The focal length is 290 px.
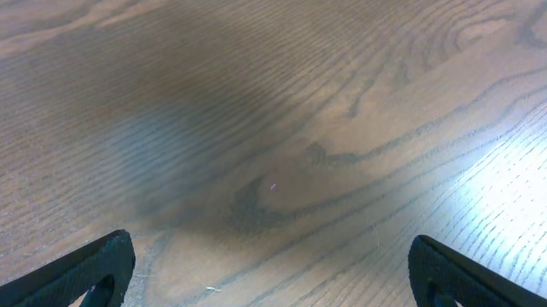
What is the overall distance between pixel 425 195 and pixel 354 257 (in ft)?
0.29

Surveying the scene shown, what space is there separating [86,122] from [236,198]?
0.13 m

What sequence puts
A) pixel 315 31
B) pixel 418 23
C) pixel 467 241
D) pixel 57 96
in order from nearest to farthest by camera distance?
pixel 57 96 < pixel 467 241 < pixel 315 31 < pixel 418 23

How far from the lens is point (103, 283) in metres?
0.08

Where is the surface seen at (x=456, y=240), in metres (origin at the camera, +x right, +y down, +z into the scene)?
(0.156, 0.074, 0.244)

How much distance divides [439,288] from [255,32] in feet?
0.84

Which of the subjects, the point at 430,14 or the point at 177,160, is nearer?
the point at 177,160

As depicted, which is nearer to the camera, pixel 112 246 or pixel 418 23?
pixel 112 246

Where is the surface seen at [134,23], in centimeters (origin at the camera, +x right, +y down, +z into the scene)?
(-12.4, -11.6, 25.0)

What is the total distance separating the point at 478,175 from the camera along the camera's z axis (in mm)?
271

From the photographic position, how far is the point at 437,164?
0.27m

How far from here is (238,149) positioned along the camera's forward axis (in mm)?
231

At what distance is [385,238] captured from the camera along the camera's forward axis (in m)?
0.23

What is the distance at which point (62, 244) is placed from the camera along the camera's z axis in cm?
18.4

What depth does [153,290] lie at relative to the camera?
0.19m

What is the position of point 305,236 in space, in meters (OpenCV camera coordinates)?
(0.024, 0.063, 0.219)

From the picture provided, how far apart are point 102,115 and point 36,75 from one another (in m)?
0.06

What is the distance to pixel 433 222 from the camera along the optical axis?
9.65 inches

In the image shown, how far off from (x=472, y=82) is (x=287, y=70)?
20.7 cm

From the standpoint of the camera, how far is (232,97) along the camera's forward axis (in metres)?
0.24

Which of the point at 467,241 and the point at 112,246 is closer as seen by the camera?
the point at 112,246

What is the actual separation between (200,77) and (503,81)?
0.33 m

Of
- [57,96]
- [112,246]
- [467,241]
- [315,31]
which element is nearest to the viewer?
[112,246]
